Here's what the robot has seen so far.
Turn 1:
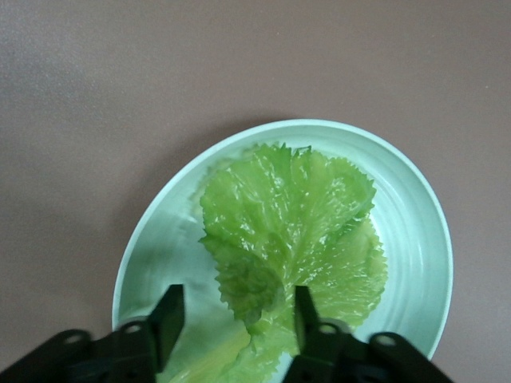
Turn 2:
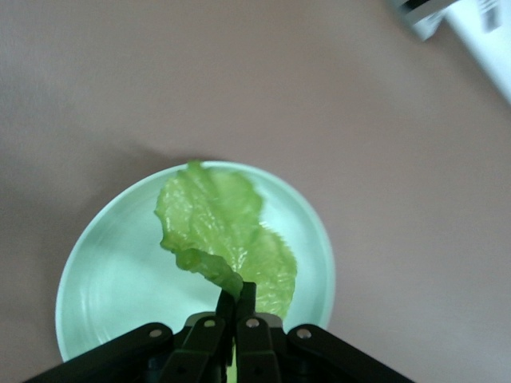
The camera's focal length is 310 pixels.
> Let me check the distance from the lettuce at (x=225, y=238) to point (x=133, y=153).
112 mm
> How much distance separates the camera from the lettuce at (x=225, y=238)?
149 mm
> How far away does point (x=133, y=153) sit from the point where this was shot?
219 mm
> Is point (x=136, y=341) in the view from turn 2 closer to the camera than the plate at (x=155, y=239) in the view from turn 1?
yes
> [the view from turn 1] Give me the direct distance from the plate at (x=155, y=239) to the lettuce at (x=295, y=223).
70 mm
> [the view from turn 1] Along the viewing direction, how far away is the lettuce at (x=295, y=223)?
159 mm
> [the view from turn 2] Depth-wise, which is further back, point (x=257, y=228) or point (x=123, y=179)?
point (x=123, y=179)
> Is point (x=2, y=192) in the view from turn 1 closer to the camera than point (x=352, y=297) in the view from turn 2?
yes
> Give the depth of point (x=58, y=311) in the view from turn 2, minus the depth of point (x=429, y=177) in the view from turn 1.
-30 mm
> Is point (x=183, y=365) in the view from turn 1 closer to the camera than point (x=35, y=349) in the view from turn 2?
yes
